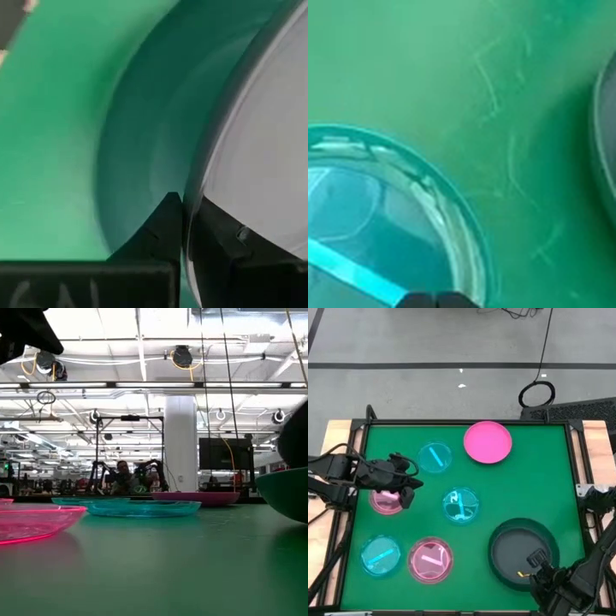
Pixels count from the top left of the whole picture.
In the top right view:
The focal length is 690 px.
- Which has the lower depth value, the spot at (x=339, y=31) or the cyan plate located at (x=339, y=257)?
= cyan plate located at (x=339, y=257)
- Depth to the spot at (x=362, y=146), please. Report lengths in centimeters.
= 38.9
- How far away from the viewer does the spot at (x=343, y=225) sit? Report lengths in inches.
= 14.2
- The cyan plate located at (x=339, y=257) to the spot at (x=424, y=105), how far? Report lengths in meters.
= 0.119
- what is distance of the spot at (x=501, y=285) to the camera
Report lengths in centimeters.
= 39.0
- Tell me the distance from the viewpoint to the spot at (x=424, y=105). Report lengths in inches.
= 16.8
